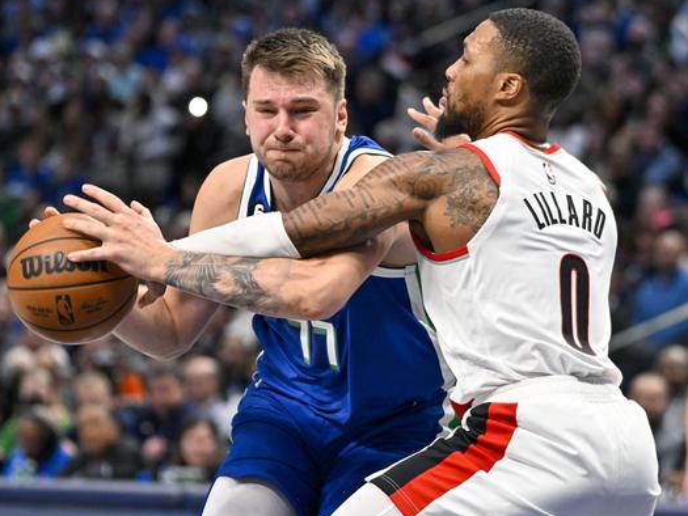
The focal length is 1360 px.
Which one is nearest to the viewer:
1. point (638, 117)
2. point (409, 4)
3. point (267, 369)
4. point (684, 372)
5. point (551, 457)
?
point (551, 457)

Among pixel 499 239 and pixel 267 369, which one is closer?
pixel 499 239

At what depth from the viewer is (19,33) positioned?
16.9 meters

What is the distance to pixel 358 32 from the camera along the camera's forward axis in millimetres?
14484

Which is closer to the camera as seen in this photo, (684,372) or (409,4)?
(684,372)

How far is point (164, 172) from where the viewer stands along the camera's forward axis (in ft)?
43.4

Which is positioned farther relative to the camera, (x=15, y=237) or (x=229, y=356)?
(x=15, y=237)

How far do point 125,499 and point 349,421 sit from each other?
356 cm

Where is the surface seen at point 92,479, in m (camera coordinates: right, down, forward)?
(-1.52, 1.34, 8.22)

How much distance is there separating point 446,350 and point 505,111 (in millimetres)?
641

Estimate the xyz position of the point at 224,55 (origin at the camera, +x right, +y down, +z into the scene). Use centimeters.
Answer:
(-123, -209, 1406)

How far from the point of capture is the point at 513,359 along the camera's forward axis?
328cm

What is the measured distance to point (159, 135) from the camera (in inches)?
532

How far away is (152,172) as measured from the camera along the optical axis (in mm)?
13333

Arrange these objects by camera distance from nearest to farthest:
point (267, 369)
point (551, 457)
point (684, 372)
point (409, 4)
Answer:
point (551, 457), point (267, 369), point (684, 372), point (409, 4)

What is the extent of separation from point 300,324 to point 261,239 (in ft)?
1.99

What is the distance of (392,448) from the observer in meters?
4.07

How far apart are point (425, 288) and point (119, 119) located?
11338mm

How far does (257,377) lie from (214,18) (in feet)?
40.8

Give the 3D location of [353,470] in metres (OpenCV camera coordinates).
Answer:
(0.03, 0.63, 4.01)

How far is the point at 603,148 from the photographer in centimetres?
1125

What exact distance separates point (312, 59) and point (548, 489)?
1442 millimetres

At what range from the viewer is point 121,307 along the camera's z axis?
3.73 meters
